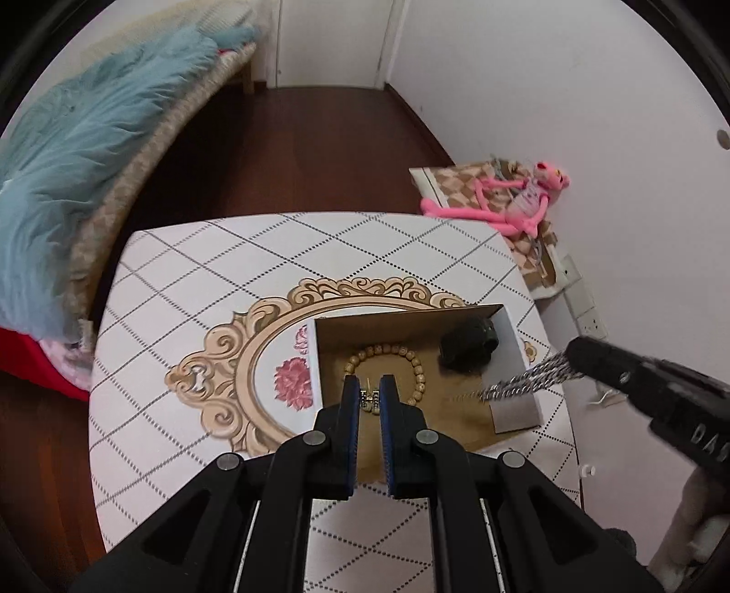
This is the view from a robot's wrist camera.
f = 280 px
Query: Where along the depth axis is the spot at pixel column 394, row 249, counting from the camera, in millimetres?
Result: 341 millimetres
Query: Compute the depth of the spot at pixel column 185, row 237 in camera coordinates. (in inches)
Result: 11.8 inches
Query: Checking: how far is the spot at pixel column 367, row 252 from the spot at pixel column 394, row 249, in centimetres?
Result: 3.5 centimetres
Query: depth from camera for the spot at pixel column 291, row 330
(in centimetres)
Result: 27.0 centimetres
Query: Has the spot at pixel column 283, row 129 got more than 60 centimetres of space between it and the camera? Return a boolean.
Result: True
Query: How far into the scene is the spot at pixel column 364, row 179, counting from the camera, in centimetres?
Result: 110.9 centimetres
